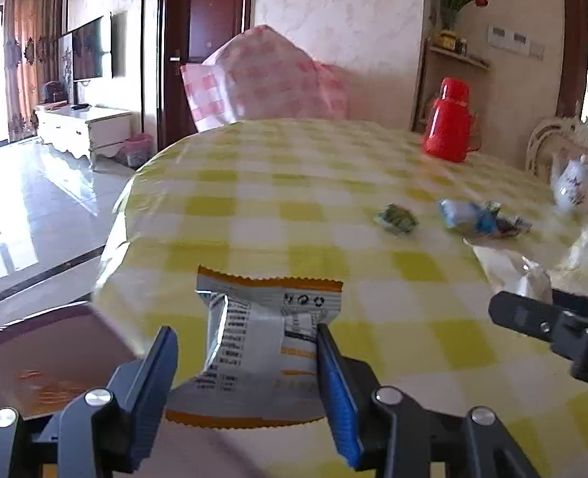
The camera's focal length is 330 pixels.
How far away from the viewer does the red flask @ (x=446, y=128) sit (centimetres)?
~83.0 centimetres.

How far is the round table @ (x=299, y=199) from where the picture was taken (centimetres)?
~45.4 centimetres.

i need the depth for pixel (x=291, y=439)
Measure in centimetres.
~16.3 centimetres.

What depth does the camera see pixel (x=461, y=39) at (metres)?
~1.233 metres.

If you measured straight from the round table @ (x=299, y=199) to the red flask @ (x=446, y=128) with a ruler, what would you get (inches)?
~24.6 inches.

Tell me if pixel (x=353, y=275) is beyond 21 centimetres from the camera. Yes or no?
Yes.

